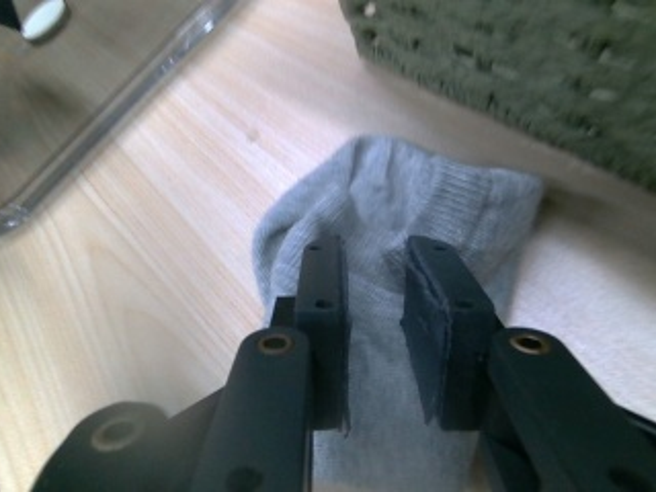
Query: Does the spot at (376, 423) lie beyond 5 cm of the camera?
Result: Yes
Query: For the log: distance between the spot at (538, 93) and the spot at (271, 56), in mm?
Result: Somewhere around 121 mm.
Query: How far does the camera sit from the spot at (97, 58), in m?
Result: 0.251 m.
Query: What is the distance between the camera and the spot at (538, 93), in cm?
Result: Around 11.5 cm.
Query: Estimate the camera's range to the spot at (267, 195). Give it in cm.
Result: It's 16.2 cm away.
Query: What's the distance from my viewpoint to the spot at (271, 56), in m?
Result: It's about 0.195 m away.
